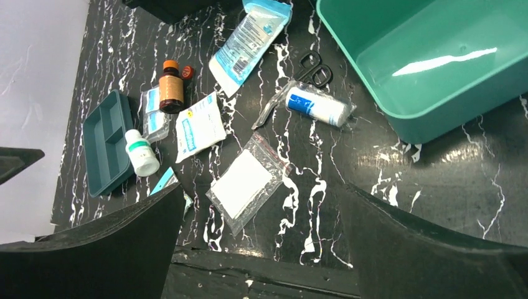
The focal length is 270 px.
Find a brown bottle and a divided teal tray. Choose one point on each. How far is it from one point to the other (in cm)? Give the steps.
Brown bottle: at (171, 82), depth ~ 49.9 cm
Divided teal tray: at (107, 124), depth ~ 65.2 cm
Gap across the image ~ 21.8 cm
Depth gap = 65.2 - 49.9 = 15.3 cm
Distance = sqrt(gap across the image**2 + depth gap**2) = sqrt(21.8**2 + 15.3**2) = 26.6 cm
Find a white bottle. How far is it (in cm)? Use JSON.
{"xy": [146, 163], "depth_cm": 49.7}
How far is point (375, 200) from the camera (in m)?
0.11
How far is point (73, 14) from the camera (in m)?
0.83
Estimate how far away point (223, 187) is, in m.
0.43
